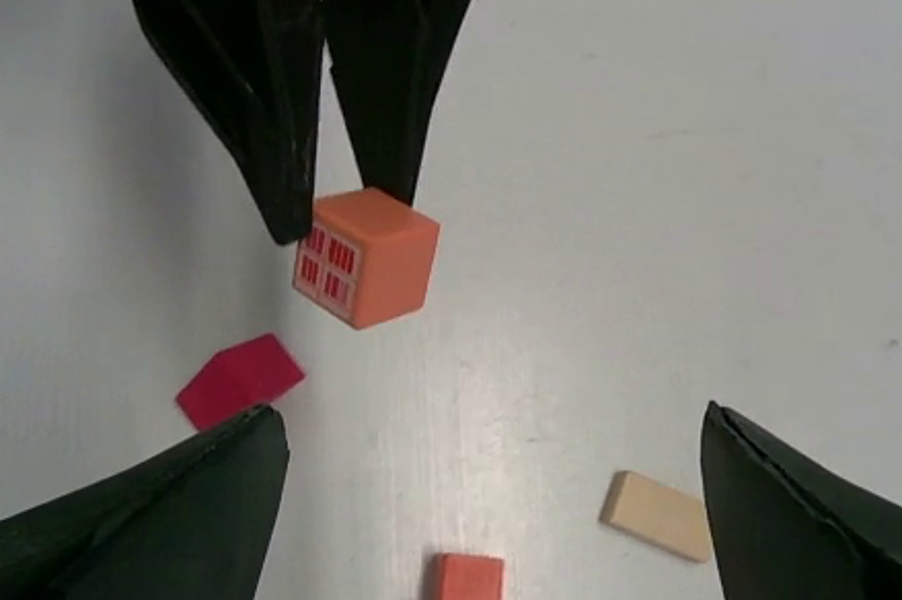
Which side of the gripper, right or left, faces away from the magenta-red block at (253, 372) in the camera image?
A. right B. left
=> A.
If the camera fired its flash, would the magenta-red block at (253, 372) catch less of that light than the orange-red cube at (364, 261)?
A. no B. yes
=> B.
